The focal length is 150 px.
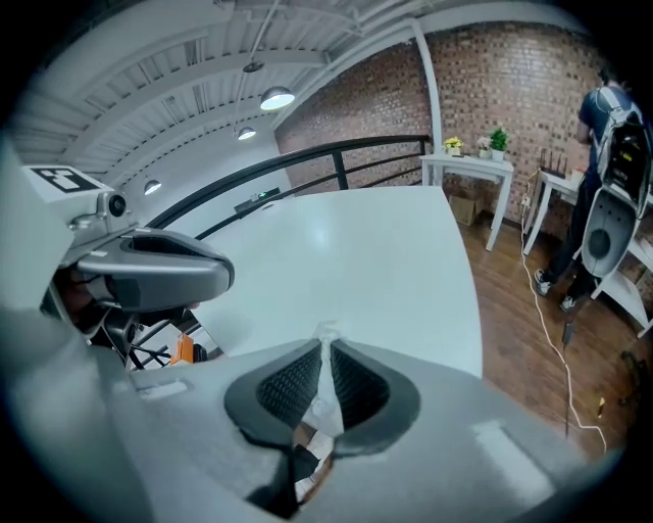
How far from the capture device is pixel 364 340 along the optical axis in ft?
0.44

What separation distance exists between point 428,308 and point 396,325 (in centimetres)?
3.8

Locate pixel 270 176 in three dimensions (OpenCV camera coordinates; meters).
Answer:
(-1.950, -2.934, 4.728)

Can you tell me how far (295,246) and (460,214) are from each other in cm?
199.4

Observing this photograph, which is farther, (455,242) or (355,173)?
(355,173)

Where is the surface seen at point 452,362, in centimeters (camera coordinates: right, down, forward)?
(10.3, 8.3, 9.3)

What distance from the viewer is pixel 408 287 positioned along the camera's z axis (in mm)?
165

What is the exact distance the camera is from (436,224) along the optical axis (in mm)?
245

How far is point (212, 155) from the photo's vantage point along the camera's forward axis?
3.44m

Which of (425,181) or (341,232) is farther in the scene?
(425,181)

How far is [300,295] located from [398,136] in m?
1.83

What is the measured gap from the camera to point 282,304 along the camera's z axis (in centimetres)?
19.4

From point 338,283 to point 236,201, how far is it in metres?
5.54

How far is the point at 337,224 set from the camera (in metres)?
0.34

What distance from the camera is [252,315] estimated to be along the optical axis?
0.629ft

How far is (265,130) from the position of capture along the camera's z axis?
3.93 m

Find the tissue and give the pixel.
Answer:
(327, 336)

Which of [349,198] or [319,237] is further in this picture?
[349,198]
